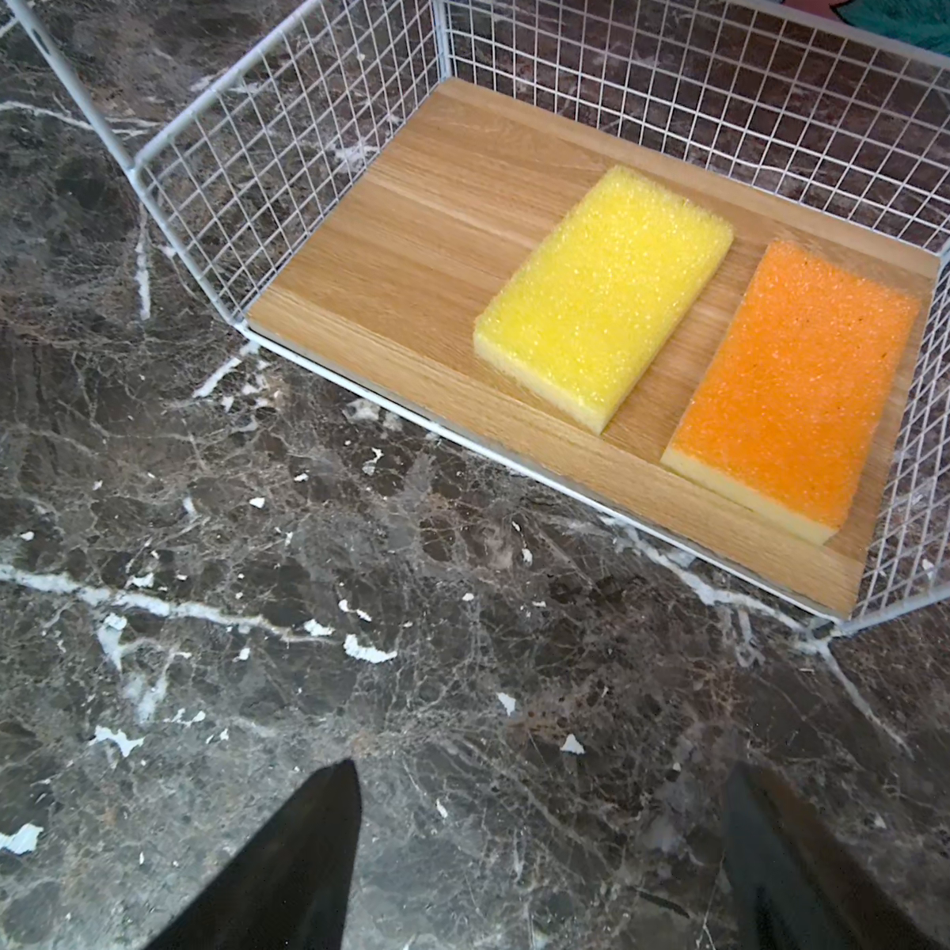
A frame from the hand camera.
Operator: If you stood where the camera is, facing the same way, which way, left or right, would you turn your head to look straight at the orange sponge at (784, 413)?
Robot: right
Operator: With scissors working up from the picture's bottom, which of the orange sponge at (784, 413) or the marble do they reach first?
Robot: the marble
Operator: Turning the picture 90 degrees anticlockwise into portrait, which half would hold the marble, the top or bottom?
Robot: bottom
Operator: If I flick the marble sideways toward whichever left-or-right border of the image is closest, does it go right or left?
Robot: left
Operator: In normalised coordinates running from -1 at the right edge to +1 at the left edge, is the orange sponge at (784, 413)'s horizontal coordinate negative or positive?
Robot: negative
